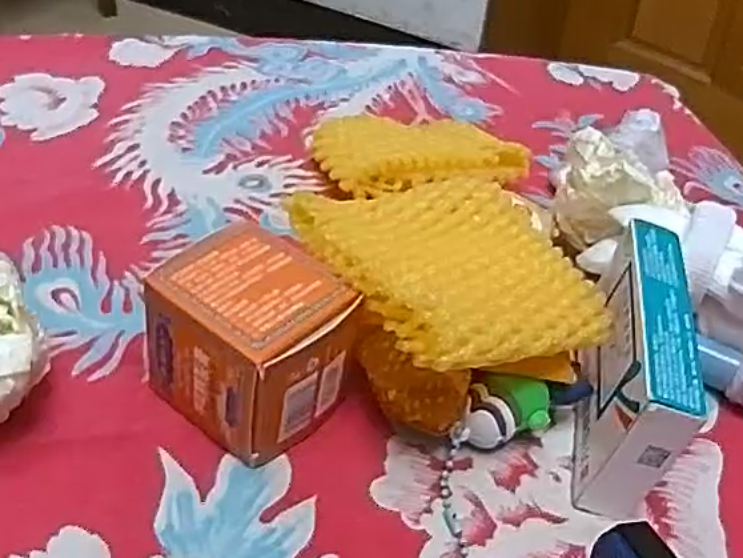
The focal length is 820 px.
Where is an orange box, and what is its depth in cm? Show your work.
Position in the image: (252, 333)
Opposite edges: (160, 265), (334, 404)
Apparent size = √((334 - 160)² + (404 - 265)²) = 223 px
Physical size ≈ 6.5 cm
Distance from the camera = focal length · physical size / apparent size = 820 · 6.5 / 223 = 23.9 cm
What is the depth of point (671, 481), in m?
0.237
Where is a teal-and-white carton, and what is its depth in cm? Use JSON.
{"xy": [643, 412], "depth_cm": 20.0}
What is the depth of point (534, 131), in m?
0.419
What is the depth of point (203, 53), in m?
0.464
